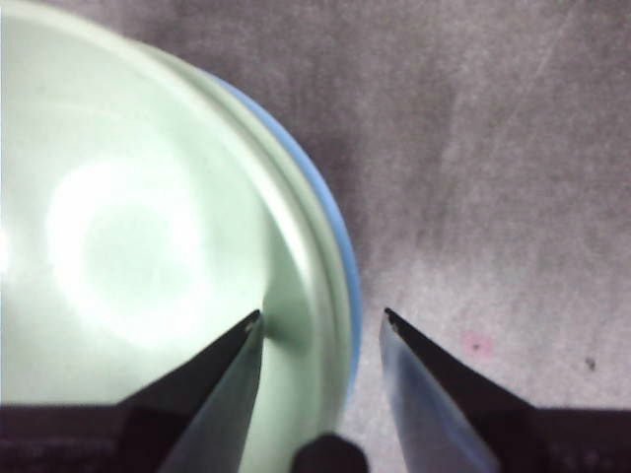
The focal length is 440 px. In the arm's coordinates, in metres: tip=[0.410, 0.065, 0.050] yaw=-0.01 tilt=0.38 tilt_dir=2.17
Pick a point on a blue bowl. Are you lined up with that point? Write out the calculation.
Blue bowl: at (336, 228)
Spot straight below the gripper: (322, 320)
Error right in the picture ≈ 0.008 m
Error up in the picture ≈ 0.029 m
Picture right, in the arm's axes = (cos(yaw), sin(yaw)) = (cos(-0.01), sin(-0.01)) = (1.000, -0.010)
Picture up, in the arm's axes = (-sin(yaw), cos(yaw)) = (0.010, 1.000)
Move = error right × picture right + error up × picture up = 0.008 × (1.000, -0.010) + 0.029 × (0.010, 1.000) = (0.008, 0.029) m
New position = tip + move = (0.410, 0.065) + (0.008, 0.029) = (0.418, 0.094) m
Length of the move = √(0.008² + 0.029²) = 0.030 m
Lined up (within 0.02 m)? 0.030 ≥ 0.02, so no
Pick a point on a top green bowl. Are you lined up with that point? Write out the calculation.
Top green bowl: at (127, 236)
Spot straight below the gripper: (322, 320)
Error right in the picture ≈ -0.060 m
Error up in the picture ≈ 0.024 m
Picture right, in the arm's axes = (cos(yaw), sin(yaw)) = (cos(-0.01), sin(-0.01)) = (1.000, -0.010)
Picture up, in the arm's axes = (-sin(yaw), cos(yaw)) = (0.010, 1.000)
Move = error right × picture right + error up × picture up = -0.060 × (1.000, -0.010) + 0.024 × (0.010, 1.000) = (-0.060, 0.025) m
New position = tip + move = (0.410, 0.065) + (-0.060, 0.025) = (0.350, 0.090) m
Length of the move = √((-0.060)² + 0.025²) = 0.065 m
Lined up (within 0.02 m)? 0.065 ≥ 0.02, so no
